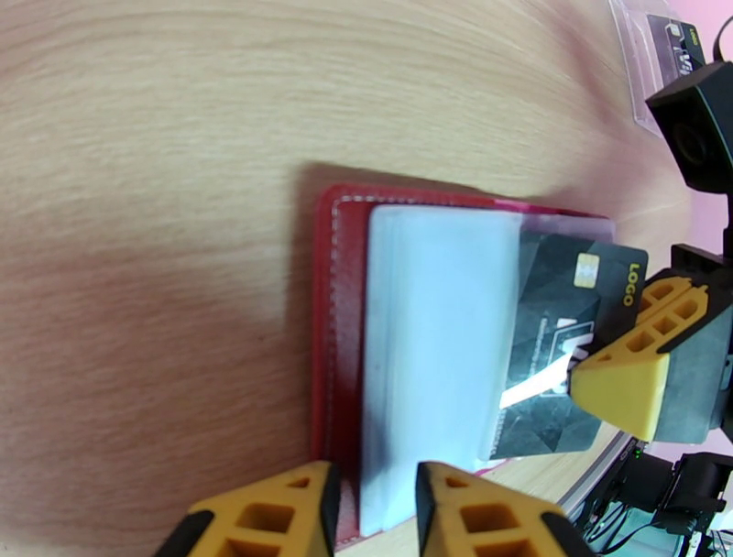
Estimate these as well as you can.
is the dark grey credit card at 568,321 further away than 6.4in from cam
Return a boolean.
False
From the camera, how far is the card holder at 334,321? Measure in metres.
0.084m
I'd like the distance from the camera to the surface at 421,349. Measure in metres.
0.096m
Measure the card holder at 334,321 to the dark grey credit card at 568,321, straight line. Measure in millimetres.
84mm
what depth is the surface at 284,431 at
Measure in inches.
3.4in
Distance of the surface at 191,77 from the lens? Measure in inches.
2.4in
